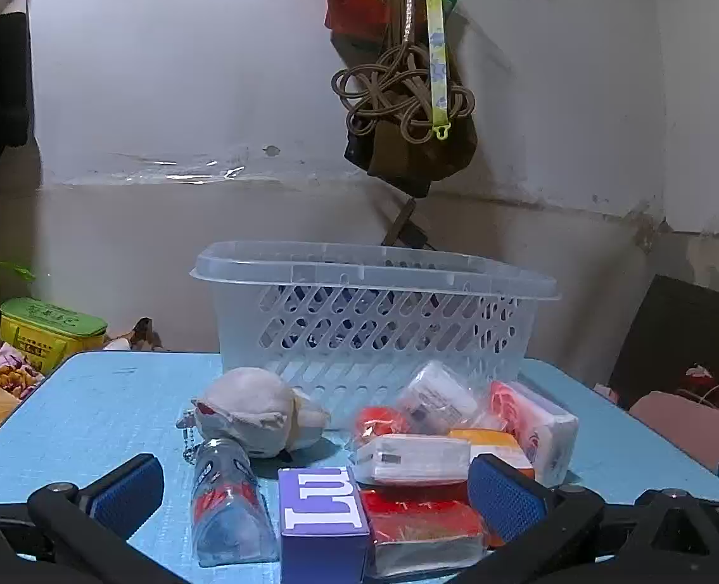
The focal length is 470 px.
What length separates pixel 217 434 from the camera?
26.3 cm

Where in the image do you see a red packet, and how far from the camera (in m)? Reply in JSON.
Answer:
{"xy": [420, 526], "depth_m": 0.207}

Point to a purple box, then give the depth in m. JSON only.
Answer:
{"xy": [325, 526], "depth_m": 0.182}

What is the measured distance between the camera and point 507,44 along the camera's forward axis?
114.0cm

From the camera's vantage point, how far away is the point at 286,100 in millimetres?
1096

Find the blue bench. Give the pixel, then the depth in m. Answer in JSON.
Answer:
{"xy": [113, 408], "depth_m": 0.342}

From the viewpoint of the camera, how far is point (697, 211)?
1.13 metres

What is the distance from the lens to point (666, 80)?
1.20m

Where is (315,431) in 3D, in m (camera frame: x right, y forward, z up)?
(-0.028, 0.300, -0.091)

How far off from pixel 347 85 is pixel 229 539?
982 millimetres

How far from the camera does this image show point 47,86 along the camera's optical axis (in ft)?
3.21

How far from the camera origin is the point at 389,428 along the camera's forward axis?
30.7 cm

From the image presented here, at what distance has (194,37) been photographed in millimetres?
1028

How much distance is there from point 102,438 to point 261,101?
98.4 centimetres

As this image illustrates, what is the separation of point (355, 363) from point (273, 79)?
0.97 meters

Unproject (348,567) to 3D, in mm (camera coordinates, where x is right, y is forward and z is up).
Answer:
(-3, 183, -121)

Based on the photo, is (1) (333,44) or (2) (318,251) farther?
(1) (333,44)

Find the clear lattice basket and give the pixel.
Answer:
(372, 320)

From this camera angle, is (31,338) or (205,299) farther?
(205,299)

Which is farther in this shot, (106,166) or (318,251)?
(106,166)

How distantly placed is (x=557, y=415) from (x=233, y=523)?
0.21 metres

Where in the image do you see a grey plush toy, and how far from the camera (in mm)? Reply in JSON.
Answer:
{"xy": [252, 415], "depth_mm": 262}
